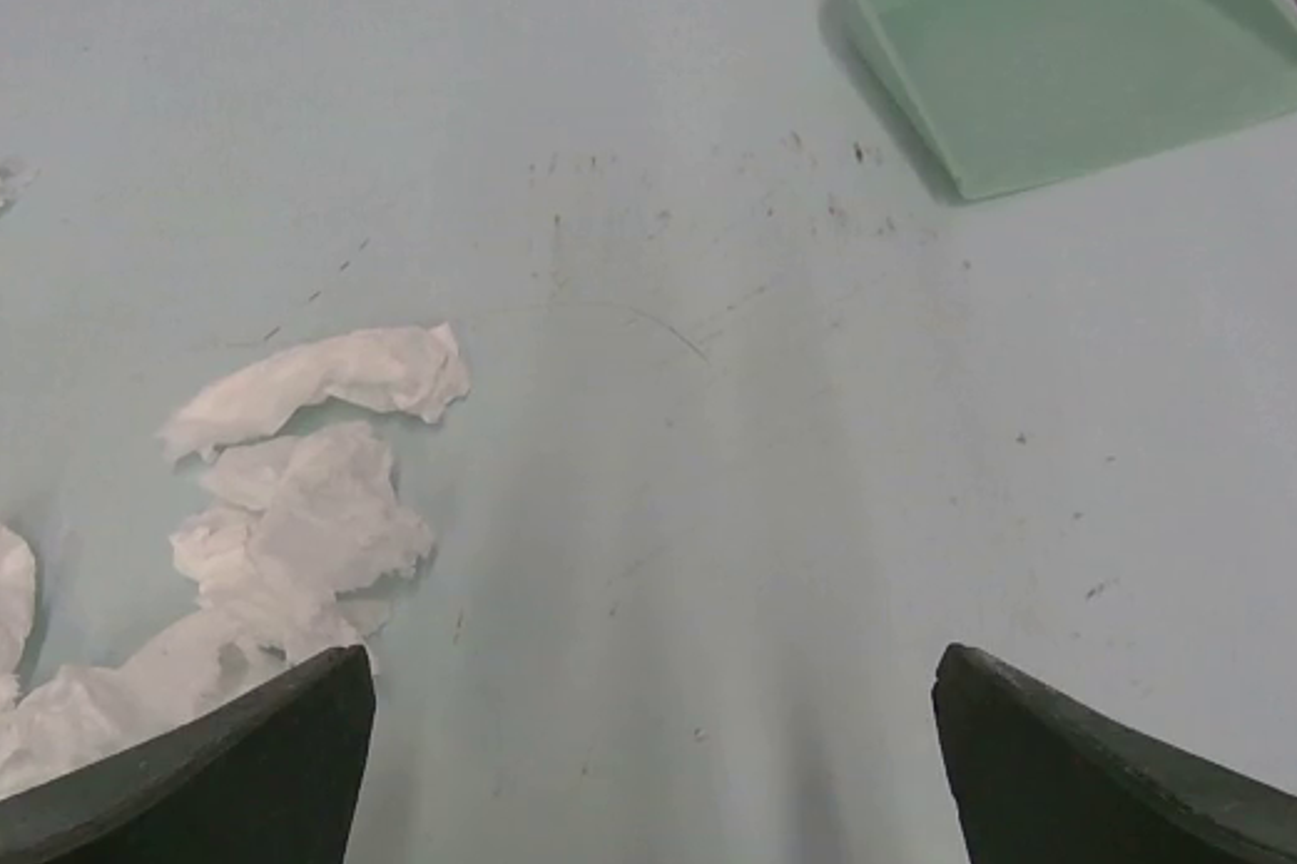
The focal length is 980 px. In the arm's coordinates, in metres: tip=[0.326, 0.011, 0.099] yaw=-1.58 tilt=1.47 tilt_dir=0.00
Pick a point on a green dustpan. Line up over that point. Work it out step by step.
Green dustpan: at (1041, 70)
Going straight down, the gripper lands at: (683, 840)
Gap right in the picture ≈ 0.135 m
Gap up in the picture ≈ 0.272 m
Picture right, in the arm's axes = (cos(yaw), sin(yaw)) = (cos(-1.58), sin(-1.58)) = (-0.009, -1.000)
Picture up, in the arm's axes = (-sin(yaw), cos(yaw)) = (1.000, -0.009)
Move = gap right × picture right + gap up × picture up = 0.135 × (-0.009, -1.000) + 0.272 × (1.000, -0.009) = (0.271, -0.137) m
New position = tip + move = (0.326, 0.011) + (0.271, -0.137) = (0.597, -0.126) m
Distance to move = √(0.271² + (-0.137)²) = 0.304 m
Lined up to begin with (within 0.02 m)? 0.304 ≥ 0.02, so no
